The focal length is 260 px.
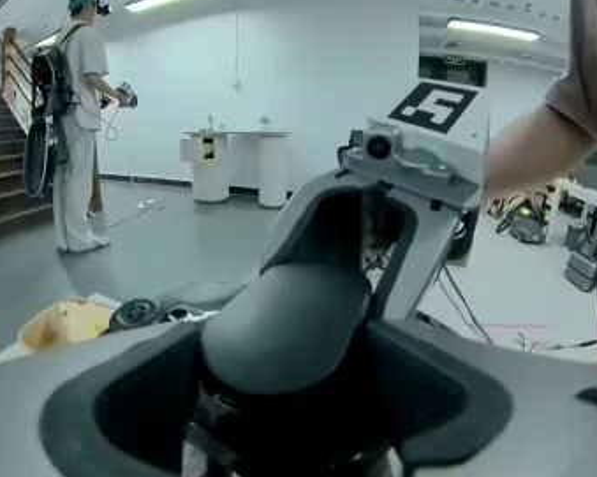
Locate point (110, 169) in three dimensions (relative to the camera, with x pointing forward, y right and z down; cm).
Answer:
(343.4, -292.9, -99.2)

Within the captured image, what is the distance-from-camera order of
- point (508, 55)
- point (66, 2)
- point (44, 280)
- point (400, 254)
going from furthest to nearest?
point (508, 55) → point (66, 2) → point (44, 280) → point (400, 254)

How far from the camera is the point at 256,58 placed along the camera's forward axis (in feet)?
8.050

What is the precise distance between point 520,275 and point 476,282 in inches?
20.37

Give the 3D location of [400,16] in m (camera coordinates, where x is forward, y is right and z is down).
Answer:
(2.028, 1.090, -2.189)

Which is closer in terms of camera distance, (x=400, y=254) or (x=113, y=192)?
(x=400, y=254)

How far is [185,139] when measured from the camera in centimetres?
223.1

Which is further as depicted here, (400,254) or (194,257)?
(194,257)

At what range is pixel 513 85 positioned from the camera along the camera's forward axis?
10.894ft

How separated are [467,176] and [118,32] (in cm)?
456.8

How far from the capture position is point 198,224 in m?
2.180

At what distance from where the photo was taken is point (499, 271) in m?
2.032

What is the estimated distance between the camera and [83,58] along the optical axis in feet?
3.290

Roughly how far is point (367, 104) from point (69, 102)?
8.290 ft

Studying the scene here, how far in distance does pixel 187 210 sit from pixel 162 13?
2673mm

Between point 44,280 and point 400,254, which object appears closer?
point 400,254

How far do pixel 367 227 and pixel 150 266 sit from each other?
162.6 centimetres

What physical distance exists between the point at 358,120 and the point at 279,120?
0.853 m

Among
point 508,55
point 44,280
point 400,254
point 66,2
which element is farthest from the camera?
point 508,55

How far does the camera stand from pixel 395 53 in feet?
7.189

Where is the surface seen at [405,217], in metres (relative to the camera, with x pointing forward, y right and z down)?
(0.162, 0.068, -0.012)

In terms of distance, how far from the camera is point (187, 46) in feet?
8.267

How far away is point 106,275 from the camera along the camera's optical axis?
4.387 ft
